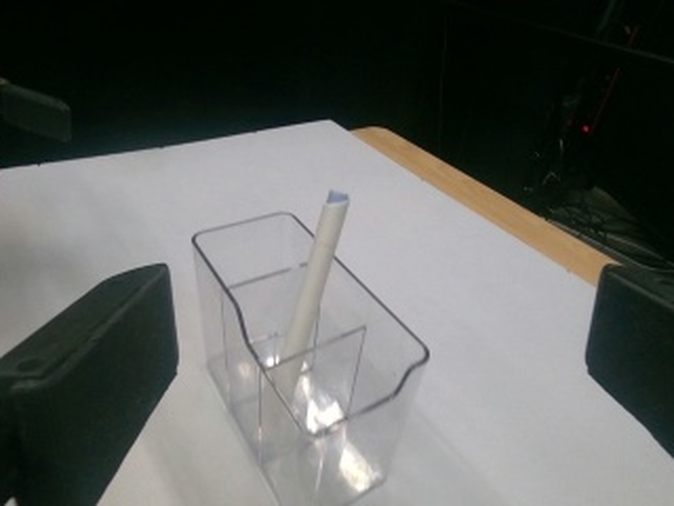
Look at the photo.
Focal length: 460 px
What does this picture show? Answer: A clear plastic container with dividers stands on a white-covered table with a pale, tube-like stick in it, between two dark gripper fingers.
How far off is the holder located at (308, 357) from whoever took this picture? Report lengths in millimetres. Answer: 243 mm
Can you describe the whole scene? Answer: A transparent divided organiser sits on a table covered in white, holding a single slim whitish stick that leans to one side. Dark gripper fingers reach in from the left and right, and a strip of light wood shows along the table's edge. The background is mostly black, with a small red light and some cables on the right.
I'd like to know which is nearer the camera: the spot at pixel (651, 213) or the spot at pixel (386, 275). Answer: The spot at pixel (386, 275)
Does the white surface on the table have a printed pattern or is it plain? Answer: The white surface is plain, with no printed pattern visible.
